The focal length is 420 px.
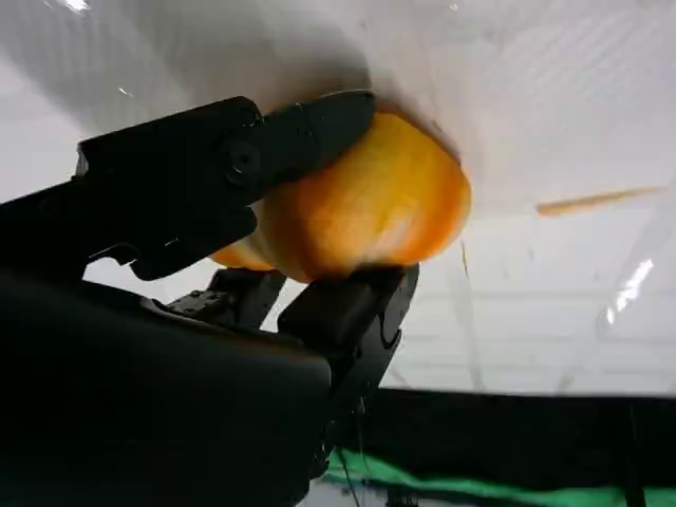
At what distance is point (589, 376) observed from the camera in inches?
14.65

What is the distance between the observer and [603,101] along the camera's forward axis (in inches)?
4.76

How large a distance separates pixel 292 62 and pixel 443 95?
0.048 meters

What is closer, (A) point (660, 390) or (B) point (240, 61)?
(B) point (240, 61)

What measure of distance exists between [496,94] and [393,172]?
47 mm

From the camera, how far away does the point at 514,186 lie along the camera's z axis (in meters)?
0.160

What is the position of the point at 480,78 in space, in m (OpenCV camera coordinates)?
(0.041, -0.052, 0.120)

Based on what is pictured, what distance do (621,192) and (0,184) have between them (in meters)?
0.295

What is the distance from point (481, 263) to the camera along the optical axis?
0.218m

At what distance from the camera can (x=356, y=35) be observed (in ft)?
0.376

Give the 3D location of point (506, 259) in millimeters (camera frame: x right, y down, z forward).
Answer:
(86, 1, 210)

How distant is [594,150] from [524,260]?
8.1 centimetres

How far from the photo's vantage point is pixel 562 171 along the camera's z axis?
148 millimetres

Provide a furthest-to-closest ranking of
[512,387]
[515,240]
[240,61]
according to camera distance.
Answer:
[512,387] > [515,240] > [240,61]

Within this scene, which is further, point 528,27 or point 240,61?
point 240,61

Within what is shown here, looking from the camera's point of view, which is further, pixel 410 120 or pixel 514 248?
pixel 514 248

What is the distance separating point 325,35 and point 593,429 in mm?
722

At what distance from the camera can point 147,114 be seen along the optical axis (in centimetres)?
15.7

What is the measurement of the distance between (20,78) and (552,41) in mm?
178

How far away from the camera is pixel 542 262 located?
20.7 centimetres

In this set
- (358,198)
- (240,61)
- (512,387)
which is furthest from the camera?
(512,387)

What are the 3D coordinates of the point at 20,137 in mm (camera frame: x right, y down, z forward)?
(-141, -53, 182)

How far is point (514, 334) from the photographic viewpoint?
1.000 ft
